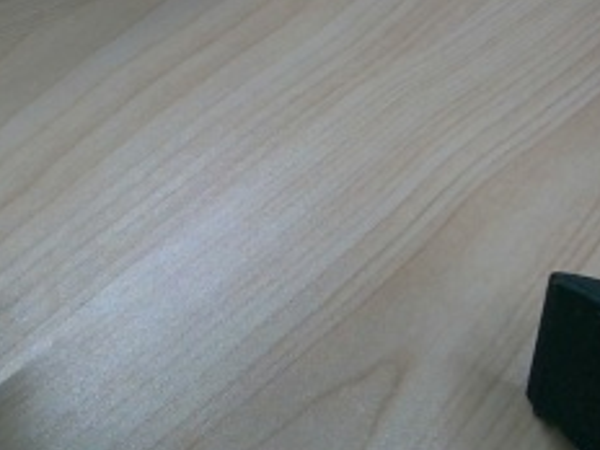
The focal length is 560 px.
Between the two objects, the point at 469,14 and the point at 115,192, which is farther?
the point at 469,14

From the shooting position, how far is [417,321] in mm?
97

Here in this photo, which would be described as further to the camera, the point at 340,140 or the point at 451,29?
the point at 451,29

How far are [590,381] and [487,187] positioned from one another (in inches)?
2.04

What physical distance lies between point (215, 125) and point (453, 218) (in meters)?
0.051

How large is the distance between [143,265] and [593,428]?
0.225 ft

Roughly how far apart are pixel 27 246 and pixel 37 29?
0.066 metres

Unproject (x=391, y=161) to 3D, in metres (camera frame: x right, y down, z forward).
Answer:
(0.018, -0.013, 0.119)

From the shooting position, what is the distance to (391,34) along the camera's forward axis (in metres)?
0.147

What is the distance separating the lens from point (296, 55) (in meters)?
0.136

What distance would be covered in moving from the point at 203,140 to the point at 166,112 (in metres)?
0.011

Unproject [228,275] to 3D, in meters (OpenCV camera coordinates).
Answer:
(-0.012, 0.009, 0.096)

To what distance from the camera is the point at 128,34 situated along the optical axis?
13.3 cm

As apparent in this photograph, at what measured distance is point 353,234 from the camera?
10.6 cm

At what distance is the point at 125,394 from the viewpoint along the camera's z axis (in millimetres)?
80

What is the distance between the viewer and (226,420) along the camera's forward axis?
0.081 meters

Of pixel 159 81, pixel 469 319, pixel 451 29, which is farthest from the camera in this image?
pixel 451 29

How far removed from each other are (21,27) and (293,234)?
87 millimetres

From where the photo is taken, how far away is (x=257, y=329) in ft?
0.298

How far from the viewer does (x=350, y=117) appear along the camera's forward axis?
0.126m

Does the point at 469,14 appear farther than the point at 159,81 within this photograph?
Yes

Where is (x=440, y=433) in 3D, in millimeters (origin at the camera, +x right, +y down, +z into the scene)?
(20, 31, 86)

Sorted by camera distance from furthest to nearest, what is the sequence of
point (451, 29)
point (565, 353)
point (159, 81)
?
1. point (451, 29)
2. point (159, 81)
3. point (565, 353)
